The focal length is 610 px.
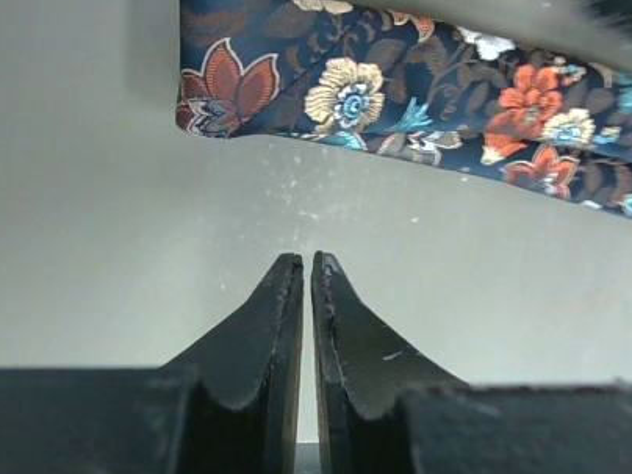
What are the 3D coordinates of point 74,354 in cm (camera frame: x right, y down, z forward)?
(-7.2, 3.5, 18.3)

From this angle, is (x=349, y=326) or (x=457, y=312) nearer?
(x=349, y=326)

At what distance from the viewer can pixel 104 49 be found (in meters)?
0.154

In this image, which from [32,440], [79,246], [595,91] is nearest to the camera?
[32,440]

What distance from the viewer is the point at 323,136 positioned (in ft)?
0.513

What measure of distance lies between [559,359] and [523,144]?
0.113m

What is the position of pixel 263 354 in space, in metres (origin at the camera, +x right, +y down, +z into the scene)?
(-0.007, 0.016, 0.086)

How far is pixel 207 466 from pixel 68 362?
0.150 m

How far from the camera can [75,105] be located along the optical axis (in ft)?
0.513

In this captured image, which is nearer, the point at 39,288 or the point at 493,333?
the point at 39,288

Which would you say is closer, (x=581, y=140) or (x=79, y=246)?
(x=79, y=246)

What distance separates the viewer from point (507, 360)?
10.28 inches

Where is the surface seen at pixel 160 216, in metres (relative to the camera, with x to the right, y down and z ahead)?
(-0.045, -0.006, 0.177)

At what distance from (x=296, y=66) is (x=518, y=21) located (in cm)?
10.0

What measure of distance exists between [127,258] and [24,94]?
0.054m

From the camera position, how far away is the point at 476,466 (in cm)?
3.2

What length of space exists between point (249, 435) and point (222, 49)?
0.104 meters

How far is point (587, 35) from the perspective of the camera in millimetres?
215

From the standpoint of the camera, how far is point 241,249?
192 millimetres

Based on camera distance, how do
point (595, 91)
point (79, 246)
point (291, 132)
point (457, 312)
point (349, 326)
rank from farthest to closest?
point (457, 312), point (595, 91), point (79, 246), point (291, 132), point (349, 326)

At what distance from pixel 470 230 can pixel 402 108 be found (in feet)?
0.243

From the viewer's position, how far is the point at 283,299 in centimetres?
11.1

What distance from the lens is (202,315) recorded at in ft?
0.639
